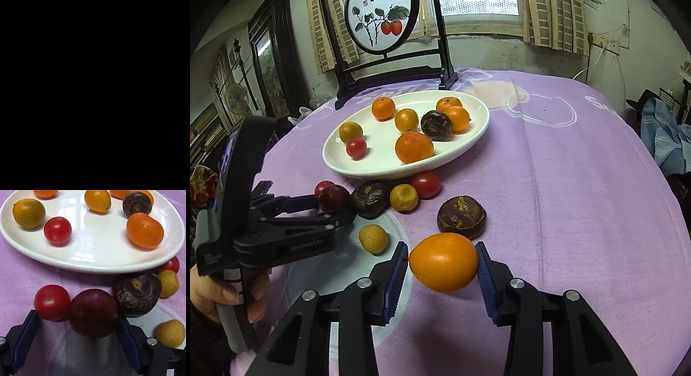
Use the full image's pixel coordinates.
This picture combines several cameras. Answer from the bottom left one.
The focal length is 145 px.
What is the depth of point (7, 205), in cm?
17.1
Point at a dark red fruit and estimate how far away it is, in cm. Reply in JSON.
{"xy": [93, 314], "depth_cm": 9.1}
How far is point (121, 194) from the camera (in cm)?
20.8
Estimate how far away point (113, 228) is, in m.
0.174
